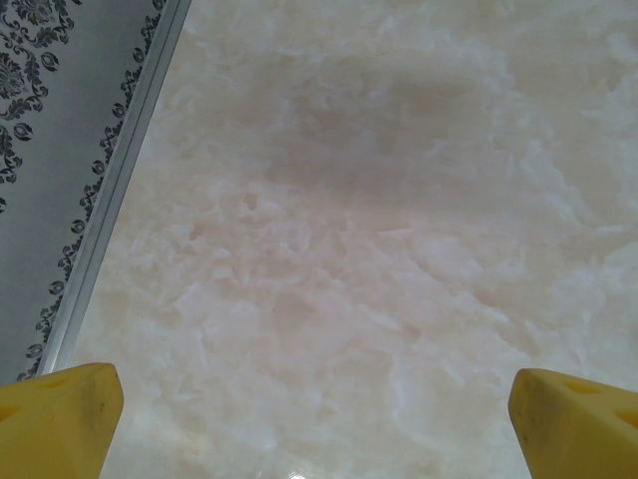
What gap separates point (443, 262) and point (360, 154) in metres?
0.10

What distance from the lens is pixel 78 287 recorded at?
13.54 inches

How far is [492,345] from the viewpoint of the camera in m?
0.24

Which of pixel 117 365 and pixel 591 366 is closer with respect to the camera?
pixel 591 366

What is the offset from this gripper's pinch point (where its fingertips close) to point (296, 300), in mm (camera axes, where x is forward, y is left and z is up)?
(181, 12, -6)

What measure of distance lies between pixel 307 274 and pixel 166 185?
5.40 inches

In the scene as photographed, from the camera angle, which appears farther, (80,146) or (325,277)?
(80,146)

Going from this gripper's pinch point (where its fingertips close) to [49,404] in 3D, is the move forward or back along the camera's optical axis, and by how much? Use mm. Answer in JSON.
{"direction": "back", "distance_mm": 23}

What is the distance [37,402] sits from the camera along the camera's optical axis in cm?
7.1

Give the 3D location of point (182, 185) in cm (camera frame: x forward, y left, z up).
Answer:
(31.0, 10.2, 4.6)

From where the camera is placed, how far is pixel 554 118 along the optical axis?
0.846 ft

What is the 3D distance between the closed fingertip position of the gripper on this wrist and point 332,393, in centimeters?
17.9

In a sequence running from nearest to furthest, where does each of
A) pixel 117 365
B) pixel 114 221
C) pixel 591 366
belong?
pixel 591 366, pixel 117 365, pixel 114 221

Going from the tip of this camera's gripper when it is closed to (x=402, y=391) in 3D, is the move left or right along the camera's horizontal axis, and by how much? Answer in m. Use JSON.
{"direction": "right", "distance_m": 0.057}

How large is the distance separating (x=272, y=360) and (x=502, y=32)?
0.28 meters

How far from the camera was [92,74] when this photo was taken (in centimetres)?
33.7

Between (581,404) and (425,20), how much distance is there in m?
0.29

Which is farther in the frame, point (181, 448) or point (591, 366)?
point (181, 448)

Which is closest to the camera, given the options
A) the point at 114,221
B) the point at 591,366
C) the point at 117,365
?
the point at 591,366

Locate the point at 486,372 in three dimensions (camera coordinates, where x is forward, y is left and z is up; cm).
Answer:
(24.2, -10.8, -8.0)

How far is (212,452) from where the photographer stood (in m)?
0.27

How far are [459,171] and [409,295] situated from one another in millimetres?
91

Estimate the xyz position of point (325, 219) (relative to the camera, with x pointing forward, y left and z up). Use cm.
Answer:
(28.0, -0.9, 1.7)

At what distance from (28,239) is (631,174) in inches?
17.36

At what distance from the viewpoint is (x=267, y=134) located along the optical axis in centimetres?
30.1

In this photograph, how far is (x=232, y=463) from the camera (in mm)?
265

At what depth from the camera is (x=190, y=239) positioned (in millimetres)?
300
